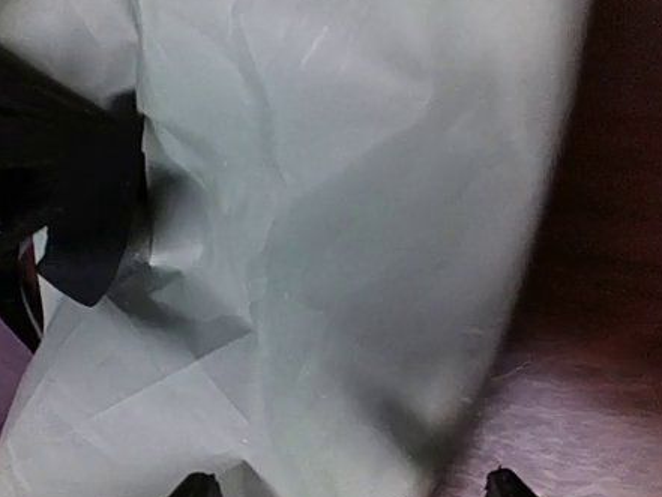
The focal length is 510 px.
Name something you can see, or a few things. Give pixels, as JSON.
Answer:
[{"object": "paper", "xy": [352, 170]}]

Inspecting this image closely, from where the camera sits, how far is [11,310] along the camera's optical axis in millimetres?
278

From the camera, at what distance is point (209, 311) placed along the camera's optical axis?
15.7 cm

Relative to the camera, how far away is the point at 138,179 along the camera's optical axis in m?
0.160

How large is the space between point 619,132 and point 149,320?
0.153 m

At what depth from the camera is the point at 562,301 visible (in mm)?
124

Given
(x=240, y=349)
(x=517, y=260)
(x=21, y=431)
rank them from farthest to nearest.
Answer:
(x=21, y=431) > (x=240, y=349) > (x=517, y=260)

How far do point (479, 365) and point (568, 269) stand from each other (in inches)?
1.45

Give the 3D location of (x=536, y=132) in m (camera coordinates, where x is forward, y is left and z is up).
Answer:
(0.119, -0.052, 0.029)

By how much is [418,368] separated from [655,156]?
8.7cm

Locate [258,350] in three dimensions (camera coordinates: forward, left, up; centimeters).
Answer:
(15.0, 2.2, -3.1)

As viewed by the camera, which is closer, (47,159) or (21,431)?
(47,159)

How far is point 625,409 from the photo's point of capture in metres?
0.117

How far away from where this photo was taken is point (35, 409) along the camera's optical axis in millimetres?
171

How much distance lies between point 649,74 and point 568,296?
6.2 centimetres

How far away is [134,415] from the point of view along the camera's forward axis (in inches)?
6.31

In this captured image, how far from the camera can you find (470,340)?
0.448 feet

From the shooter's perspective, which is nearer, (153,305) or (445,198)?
(445,198)
